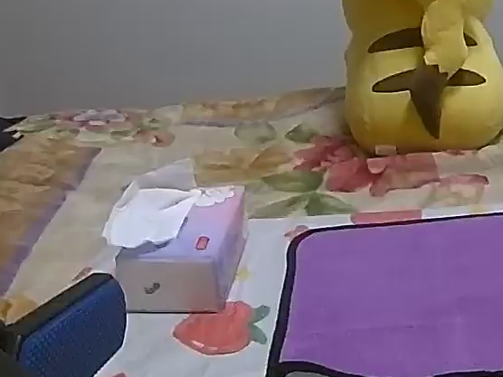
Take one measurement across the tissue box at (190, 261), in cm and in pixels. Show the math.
Real size ≈ 7.2 cm
Edges: (178, 234), (213, 311)
Apparent size = √((213 - 178)² + (311 - 234)²) = 85 px
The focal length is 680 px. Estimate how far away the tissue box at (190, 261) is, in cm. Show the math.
Distance from the camera = focal length × real size / apparent size = 680 × 7.2 / 85 = 57.6 cm
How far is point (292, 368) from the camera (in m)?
0.425
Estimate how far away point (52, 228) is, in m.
0.739
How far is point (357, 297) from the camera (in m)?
0.559
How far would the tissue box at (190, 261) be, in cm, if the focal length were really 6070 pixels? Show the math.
Distance from the camera = focal length × real size / apparent size = 6070 × 7.2 / 85 = 514.2 cm
